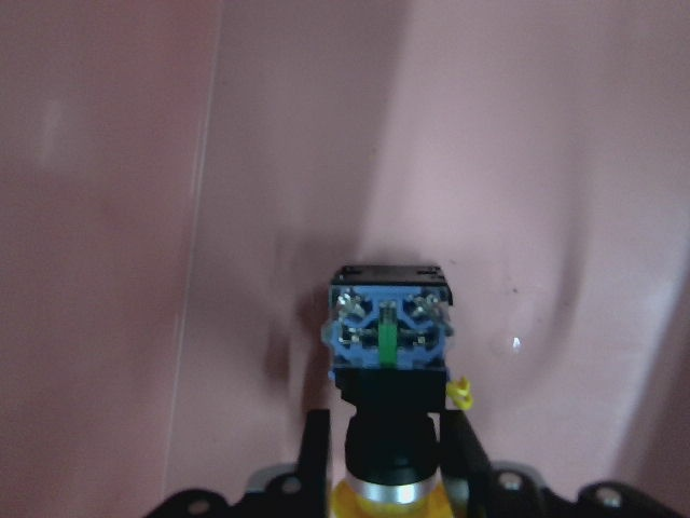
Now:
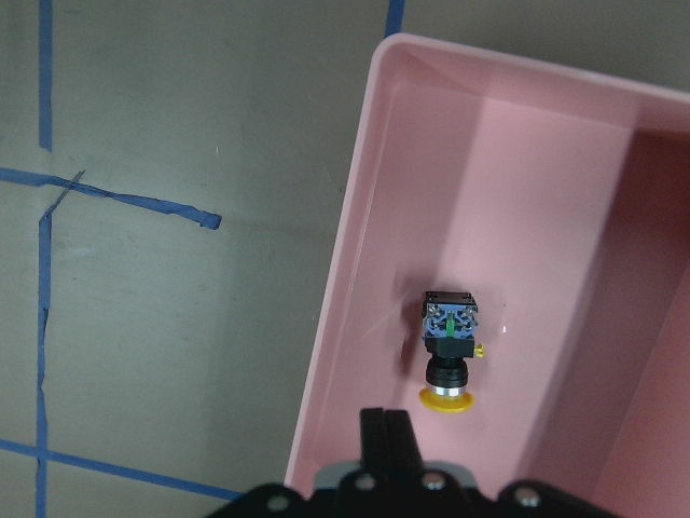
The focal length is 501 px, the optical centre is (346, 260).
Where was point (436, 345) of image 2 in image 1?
[357, 387]
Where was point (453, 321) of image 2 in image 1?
[394, 326]
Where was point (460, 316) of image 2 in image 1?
[412, 315]
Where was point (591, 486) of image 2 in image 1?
out of view
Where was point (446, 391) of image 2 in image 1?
[388, 492]
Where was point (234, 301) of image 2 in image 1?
out of view
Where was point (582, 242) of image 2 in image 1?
[687, 141]
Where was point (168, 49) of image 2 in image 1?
out of view
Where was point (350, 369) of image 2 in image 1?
[202, 434]
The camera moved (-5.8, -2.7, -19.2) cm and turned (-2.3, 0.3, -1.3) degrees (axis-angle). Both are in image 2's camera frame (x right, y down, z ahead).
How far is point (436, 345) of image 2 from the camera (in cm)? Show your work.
Same point in image 1: (357, 387)
Lens distortion: small
With the camera's turn undone = (357, 387) rotated by (2.3, -0.3, 1.3) degrees = (352, 366)
Disparity in x = 352 - 436 = -84 px
Pixels from centre = 352 - 346 = 6 px
Depth = (focal length * move right - pixels from centre * move ahead) / disparity = (501 * (-5.8) - 6 * (-19.2)) / (-84) = (-2905.8 - (-115.2)) / (-84) = -2790.6 / (-84) = 33.2 cm
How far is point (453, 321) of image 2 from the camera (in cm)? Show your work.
Same point in image 1: (394, 326)
Lens distortion: small
With the camera's turn undone = (394, 326) rotated by (2.3, -0.3, 1.3) degrees = (390, 307)
Disparity in x = 390 - 453 = -63 px
Pixels from centre = 390 - 346 = 44 px
Depth = (focal length * move right - pixels from centre * move ahead) / disparity = (501 * (-5.8) - 44 * (-19.2)) / (-63) = (-2905.8 - (-844.8)) / (-63) = -2061 / (-63) = 32.7 cm
